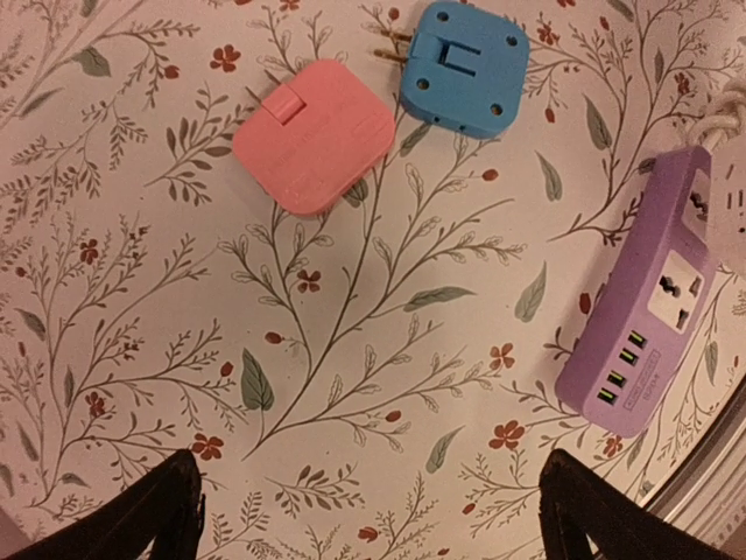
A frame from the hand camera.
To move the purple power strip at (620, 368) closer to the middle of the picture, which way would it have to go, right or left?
Left
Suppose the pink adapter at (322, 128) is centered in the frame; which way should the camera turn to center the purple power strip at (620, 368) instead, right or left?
Right
